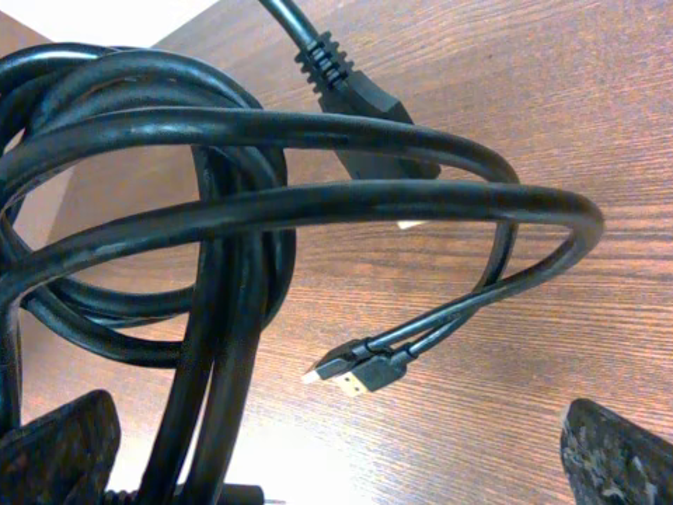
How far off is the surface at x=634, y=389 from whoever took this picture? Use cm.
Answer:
19.5 centimeters.
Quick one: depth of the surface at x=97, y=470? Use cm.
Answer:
8.8 centimeters.
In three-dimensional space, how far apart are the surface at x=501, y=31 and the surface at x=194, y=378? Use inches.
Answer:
12.4 inches.
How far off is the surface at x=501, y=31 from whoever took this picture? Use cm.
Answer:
30.8 centimeters.
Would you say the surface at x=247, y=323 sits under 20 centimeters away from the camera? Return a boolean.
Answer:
True
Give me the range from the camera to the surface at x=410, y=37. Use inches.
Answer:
14.5 inches.
